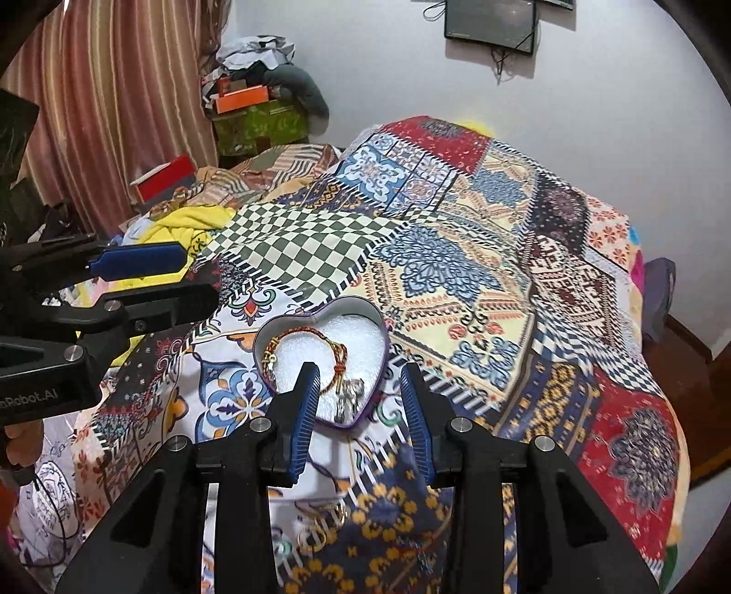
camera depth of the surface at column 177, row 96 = 1113mm.
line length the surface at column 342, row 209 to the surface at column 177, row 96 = 1654mm.
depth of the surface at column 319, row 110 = 1399mm.
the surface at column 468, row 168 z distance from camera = 545mm.
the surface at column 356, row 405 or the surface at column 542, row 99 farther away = The surface at column 542, row 99.
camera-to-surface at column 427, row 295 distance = 245mm.
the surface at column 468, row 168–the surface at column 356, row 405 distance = 577mm.
